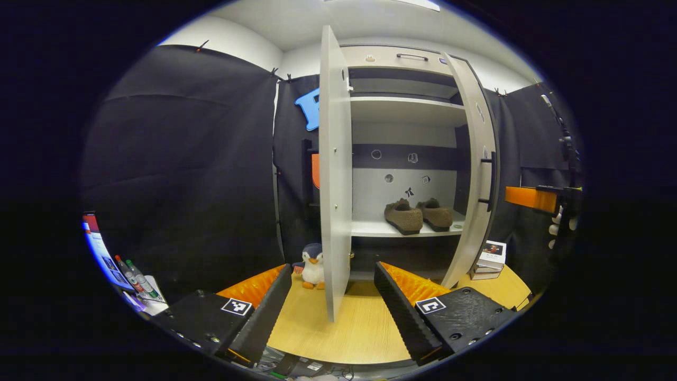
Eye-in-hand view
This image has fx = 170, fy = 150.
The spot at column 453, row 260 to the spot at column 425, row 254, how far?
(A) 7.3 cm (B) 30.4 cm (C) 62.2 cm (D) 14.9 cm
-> (B)
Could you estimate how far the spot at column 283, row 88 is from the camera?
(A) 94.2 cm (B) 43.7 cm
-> (A)
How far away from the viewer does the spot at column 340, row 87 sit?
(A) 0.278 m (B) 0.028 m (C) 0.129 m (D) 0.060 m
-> (A)
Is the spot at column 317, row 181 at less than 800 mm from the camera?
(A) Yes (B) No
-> (B)
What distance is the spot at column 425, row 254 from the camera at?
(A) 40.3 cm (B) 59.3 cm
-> (B)
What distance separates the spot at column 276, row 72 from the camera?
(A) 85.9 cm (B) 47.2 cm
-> (A)
